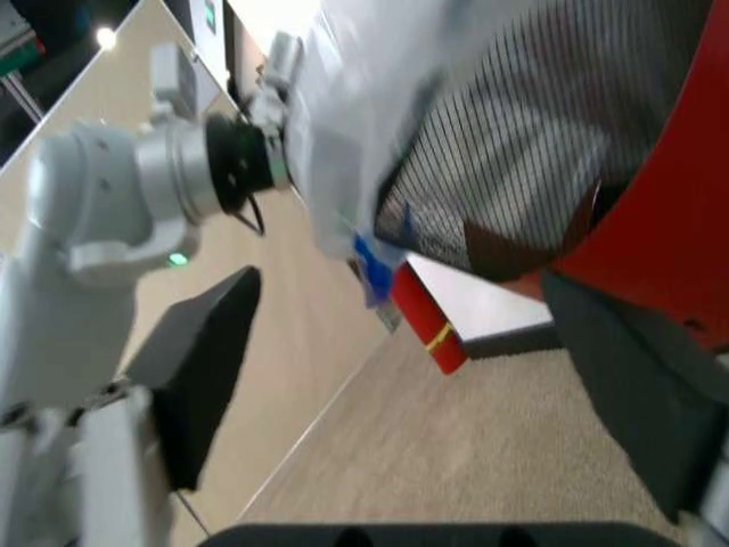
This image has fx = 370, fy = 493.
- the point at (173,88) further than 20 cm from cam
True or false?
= True
